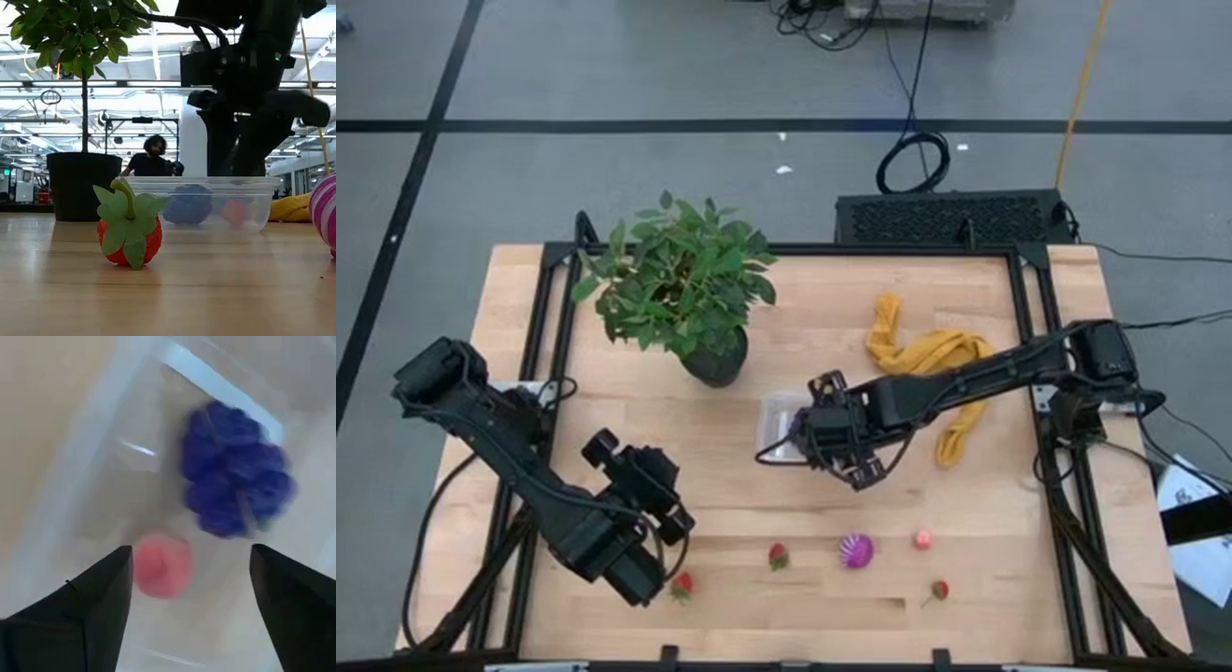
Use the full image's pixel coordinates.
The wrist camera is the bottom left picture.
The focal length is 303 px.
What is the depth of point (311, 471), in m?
0.19
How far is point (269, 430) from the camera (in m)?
0.17
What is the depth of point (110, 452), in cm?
14.8
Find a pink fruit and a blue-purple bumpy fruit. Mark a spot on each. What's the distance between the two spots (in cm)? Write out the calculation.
Pink fruit: pixel (162, 566), depth ≈ 15.7 cm
Blue-purple bumpy fruit: pixel (237, 468), depth ≈ 12.6 cm
Difference across the image ≈ 5.6 cm
Depth difference = 15.7 - 12.6 = 3.1 cm
Straight-line distance = √(difference across the image² + depth difference²) = √(5.6² + 3.1²) = 6.4 cm
